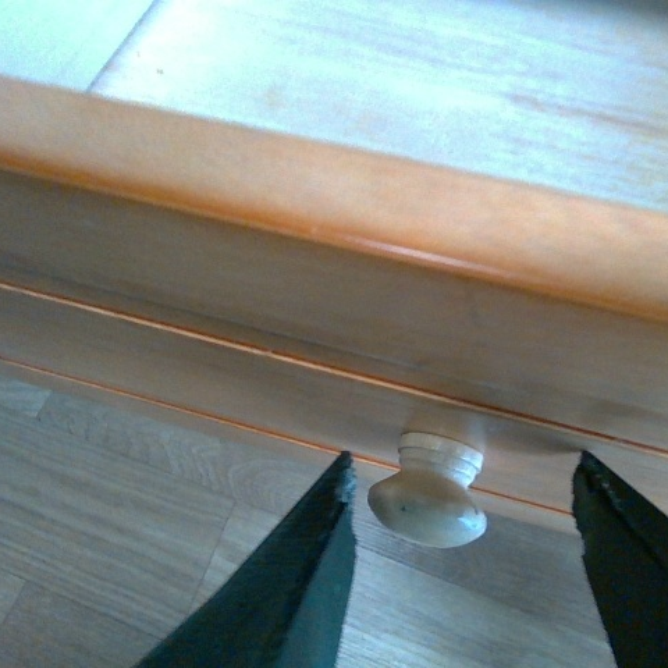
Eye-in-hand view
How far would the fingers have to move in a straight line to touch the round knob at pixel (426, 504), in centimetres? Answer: Something like 1.1 cm.
